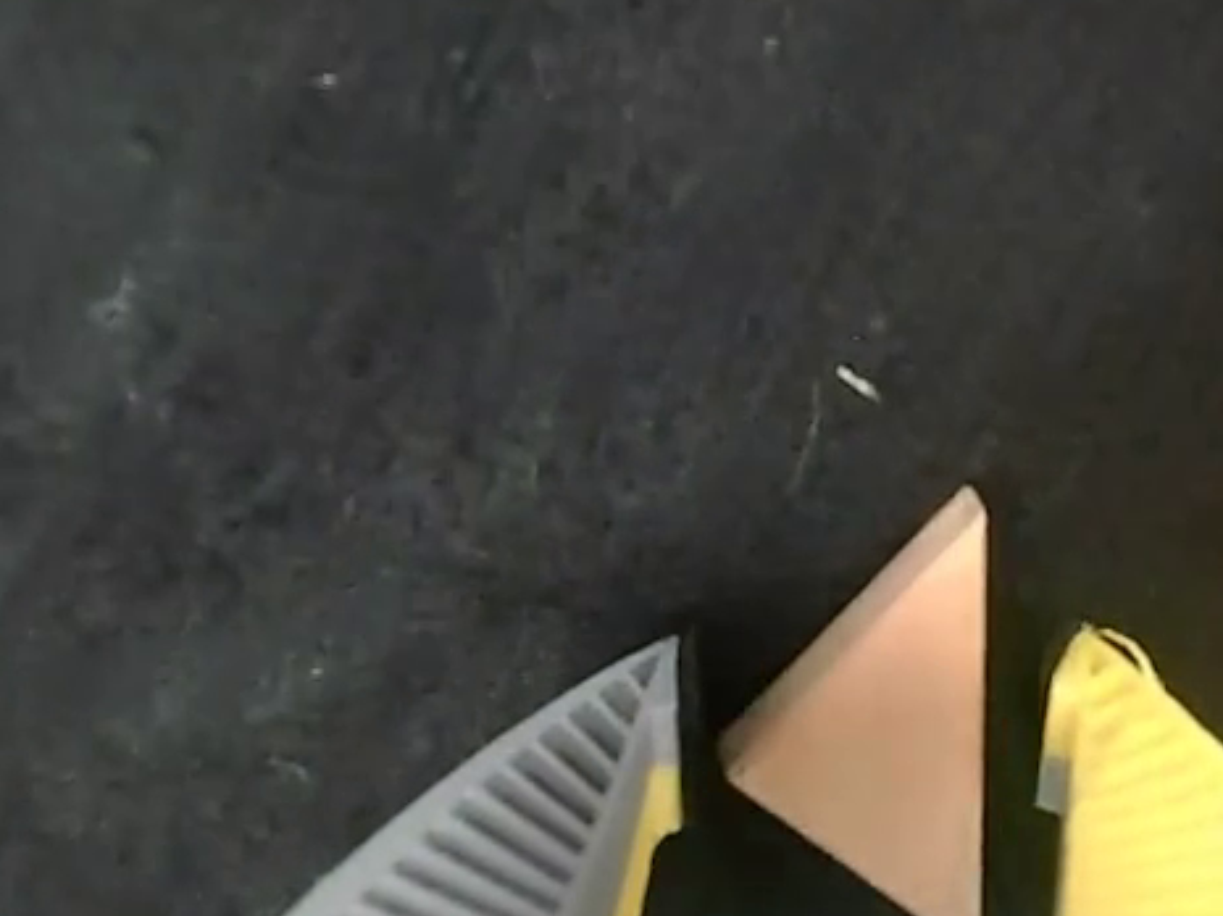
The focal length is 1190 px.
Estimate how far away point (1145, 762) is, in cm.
10.3
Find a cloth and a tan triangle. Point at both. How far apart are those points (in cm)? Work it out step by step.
Cloth: at (419, 275), depth: about 10.3 cm
Tan triangle: at (874, 730), depth: about 11.5 cm
Gap across the image: about 5.8 cm
Depth gap = 11.5 - 10.3 = 1.2 cm
Distance = sqrt(gap across the image^2 + depth gap^2) = sqrt(5.8^2 + 1.2^2) = 5.9 cm
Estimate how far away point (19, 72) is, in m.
0.096
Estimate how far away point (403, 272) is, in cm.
10.3
